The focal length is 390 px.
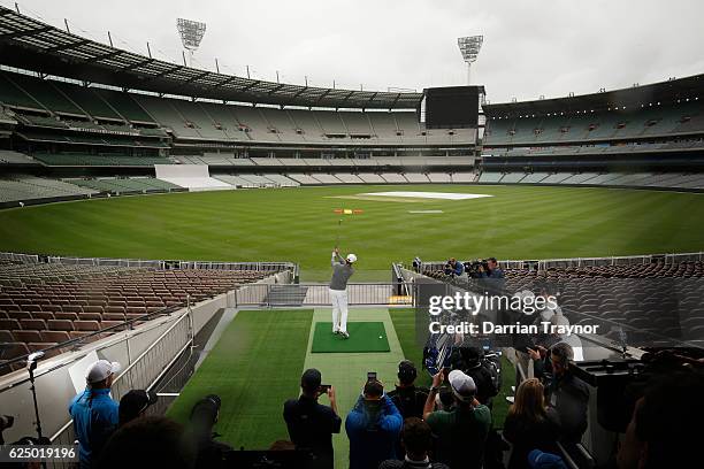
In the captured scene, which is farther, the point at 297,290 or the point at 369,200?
the point at 369,200

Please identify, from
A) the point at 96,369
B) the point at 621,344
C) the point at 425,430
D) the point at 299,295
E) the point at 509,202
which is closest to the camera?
the point at 425,430

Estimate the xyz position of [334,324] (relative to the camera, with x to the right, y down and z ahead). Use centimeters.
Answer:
(-42, 212, 914)

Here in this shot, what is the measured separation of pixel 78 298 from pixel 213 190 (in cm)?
5816

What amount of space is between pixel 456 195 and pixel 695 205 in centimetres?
2478

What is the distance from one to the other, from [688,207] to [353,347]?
41539mm

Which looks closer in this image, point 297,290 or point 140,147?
point 297,290

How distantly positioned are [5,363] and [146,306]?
522cm

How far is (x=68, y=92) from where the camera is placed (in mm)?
61062

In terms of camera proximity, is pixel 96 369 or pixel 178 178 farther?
pixel 178 178

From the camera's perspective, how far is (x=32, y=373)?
14.3 feet

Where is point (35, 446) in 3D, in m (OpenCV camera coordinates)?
(-2.58, 1.73, 3.18)

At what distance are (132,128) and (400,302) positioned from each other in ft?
228

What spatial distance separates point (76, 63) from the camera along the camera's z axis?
56125 millimetres

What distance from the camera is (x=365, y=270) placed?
60.7 feet

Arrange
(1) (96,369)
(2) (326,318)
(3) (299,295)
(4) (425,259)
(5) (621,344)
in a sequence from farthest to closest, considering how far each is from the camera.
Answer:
(4) (425,259) > (3) (299,295) > (2) (326,318) > (5) (621,344) > (1) (96,369)

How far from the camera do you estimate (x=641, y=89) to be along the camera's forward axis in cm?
6550

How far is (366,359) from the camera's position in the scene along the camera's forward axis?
25.9ft

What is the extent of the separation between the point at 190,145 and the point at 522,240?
6999 cm

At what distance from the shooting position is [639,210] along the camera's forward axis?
34500mm

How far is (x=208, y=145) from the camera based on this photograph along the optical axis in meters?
79.4

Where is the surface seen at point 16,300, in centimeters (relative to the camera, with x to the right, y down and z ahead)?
(-828, 163, 963)

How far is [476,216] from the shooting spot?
3400 centimetres
